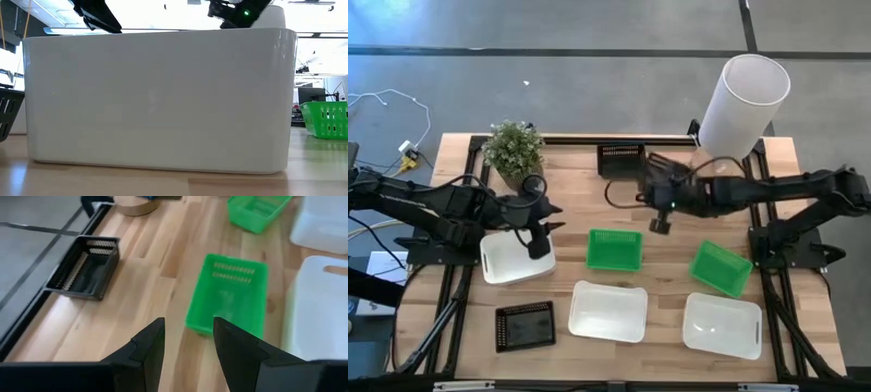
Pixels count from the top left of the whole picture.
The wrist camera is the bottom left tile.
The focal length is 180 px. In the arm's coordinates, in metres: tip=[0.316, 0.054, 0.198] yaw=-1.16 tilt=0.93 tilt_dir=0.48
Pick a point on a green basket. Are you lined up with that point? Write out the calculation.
Green basket: at (228, 294)
Spot straight below the gripper: (194, 377)
Error right in the picture ≈ 0.078 m
Error up in the picture ≈ 0.154 m
Picture right, in the arm's axes = (cos(yaw), sin(yaw)) = (cos(-1.16), sin(-1.16)) = (0.399, -0.917)
Picture up, in the arm's axes = (-sin(yaw), cos(yaw)) = (0.917, 0.399)
Move = error right × picture right + error up × picture up = 0.078 × (0.399, -0.917) + 0.154 × (0.917, 0.399) = (0.172, -0.010) m
Goal = tip + move = (0.316, 0.054) + (0.172, -0.010) = (0.488, 0.044) m
Distance to move = √(0.172² + (-0.010)²) = 0.172 m
Lined up (within 0.02 m)? 0.172 ≥ 0.02, so no
